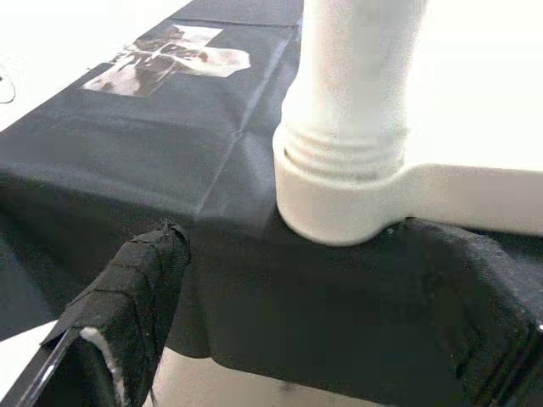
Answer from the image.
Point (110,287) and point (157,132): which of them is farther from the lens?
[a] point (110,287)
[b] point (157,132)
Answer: b
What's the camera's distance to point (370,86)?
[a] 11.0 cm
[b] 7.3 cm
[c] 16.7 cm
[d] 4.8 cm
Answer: a
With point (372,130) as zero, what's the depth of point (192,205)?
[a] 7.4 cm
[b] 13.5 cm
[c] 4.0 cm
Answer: a
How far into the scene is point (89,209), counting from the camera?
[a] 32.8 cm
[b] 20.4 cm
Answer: b
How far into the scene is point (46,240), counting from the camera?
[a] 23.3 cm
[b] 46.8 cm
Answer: a
